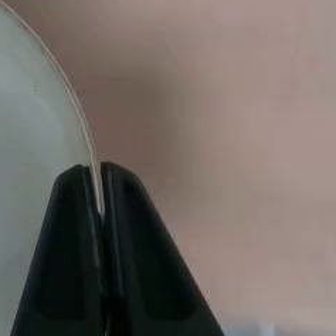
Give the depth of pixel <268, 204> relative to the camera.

193 millimetres.

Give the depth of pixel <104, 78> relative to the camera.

197 millimetres.

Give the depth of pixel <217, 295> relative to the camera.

192 millimetres.

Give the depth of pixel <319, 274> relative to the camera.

193 millimetres.

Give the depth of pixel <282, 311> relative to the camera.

192 millimetres.

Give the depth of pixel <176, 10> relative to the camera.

198 millimetres.

